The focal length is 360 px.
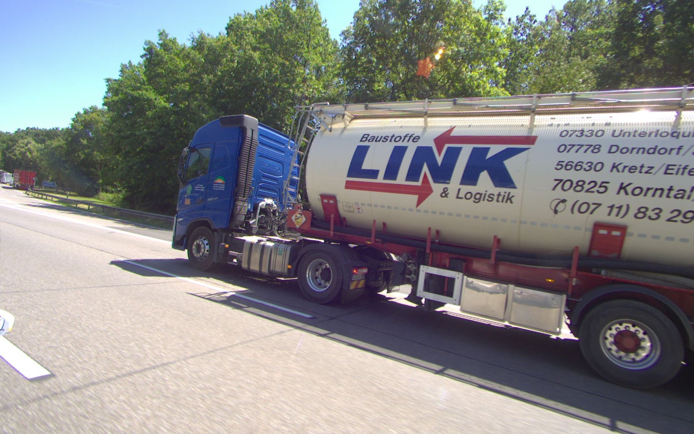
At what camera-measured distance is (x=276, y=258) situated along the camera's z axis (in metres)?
7.46

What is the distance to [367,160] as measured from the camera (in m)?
6.45

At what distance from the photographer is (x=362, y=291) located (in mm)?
6627

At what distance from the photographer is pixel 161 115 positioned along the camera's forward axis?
3094cm

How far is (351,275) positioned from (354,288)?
252 mm

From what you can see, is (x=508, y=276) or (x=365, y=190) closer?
(x=508, y=276)

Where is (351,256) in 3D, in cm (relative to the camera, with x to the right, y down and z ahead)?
(5, 53, 650)

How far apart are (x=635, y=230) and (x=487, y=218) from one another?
5.98 ft

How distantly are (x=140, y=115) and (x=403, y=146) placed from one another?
3522cm

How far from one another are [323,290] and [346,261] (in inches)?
81.8

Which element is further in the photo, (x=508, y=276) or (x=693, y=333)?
(x=508, y=276)

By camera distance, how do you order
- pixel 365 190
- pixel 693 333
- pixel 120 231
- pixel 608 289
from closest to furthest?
pixel 693 333, pixel 608 289, pixel 365 190, pixel 120 231

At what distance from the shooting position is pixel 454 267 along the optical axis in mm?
6059

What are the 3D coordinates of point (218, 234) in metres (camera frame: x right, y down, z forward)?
(-3.17, 0.17, 8.74)

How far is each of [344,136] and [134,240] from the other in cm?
1078

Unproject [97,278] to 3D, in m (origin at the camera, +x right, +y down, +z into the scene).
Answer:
(-4.61, 0.92, 6.56)

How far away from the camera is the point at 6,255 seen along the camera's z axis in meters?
7.53

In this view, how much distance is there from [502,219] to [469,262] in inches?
36.0

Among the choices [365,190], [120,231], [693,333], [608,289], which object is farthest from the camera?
[120,231]

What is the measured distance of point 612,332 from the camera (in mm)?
4969

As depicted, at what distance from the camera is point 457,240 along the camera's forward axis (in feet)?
20.0

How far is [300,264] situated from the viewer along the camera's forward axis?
281 inches
